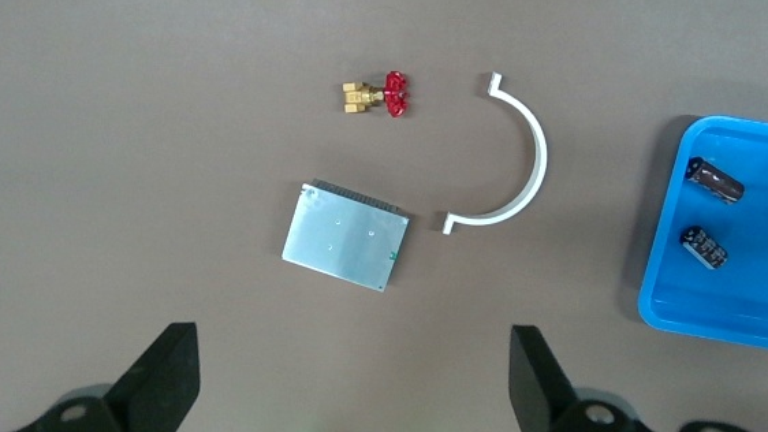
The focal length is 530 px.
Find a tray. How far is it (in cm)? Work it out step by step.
Location: (757, 301)
Edge pixels: (726, 340), (762, 123)
Span in pixels = √((762 − 726)² + (340 − 123)²) = 220 px
Real span ≈ 26.5 cm
Distance from the camera = focal length × real span ÷ span in pixels = 530 × 26.5 ÷ 220 = 63.8 cm
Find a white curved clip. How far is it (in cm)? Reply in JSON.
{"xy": [484, 219], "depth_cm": 63.1}
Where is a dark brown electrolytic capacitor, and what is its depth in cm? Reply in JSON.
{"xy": [703, 174], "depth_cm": 59.9}
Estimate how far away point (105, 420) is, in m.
0.102
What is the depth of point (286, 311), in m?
0.690
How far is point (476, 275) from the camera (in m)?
0.667
